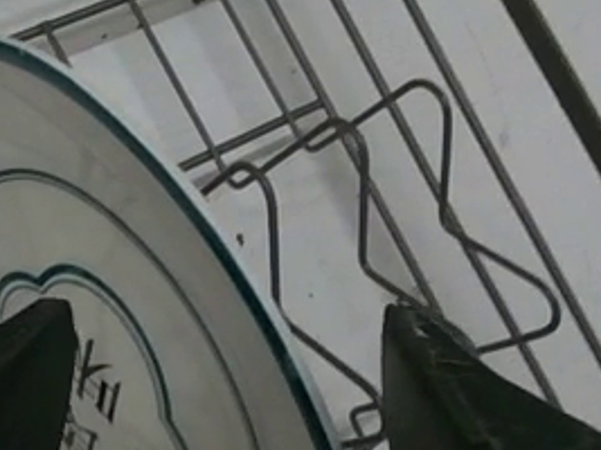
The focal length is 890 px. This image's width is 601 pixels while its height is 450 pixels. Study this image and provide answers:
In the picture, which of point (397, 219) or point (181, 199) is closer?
point (181, 199)

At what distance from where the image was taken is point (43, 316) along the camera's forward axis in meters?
0.132

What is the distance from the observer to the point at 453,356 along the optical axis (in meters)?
0.116

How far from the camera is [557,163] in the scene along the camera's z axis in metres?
0.365

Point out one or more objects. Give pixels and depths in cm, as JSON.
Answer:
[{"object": "rack", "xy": [525, 19], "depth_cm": 37.2}]

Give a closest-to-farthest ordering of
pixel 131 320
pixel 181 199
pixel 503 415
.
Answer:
pixel 503 415, pixel 181 199, pixel 131 320

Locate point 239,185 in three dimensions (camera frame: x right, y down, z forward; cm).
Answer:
(-2.2, -1.4, 31.6)

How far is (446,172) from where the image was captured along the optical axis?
31.7 cm

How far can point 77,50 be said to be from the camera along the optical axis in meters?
0.310

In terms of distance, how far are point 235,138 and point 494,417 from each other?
0.775 feet

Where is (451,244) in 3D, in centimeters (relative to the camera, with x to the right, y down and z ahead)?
(5.7, 0.7, 34.1)

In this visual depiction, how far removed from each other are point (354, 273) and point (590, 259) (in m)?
0.103

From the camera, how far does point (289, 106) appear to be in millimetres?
331

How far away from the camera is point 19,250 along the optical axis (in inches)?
7.45

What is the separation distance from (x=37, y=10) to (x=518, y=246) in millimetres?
202

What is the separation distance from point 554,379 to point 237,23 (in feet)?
0.594

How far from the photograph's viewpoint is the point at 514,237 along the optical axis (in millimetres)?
351

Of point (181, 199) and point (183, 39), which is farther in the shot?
point (183, 39)
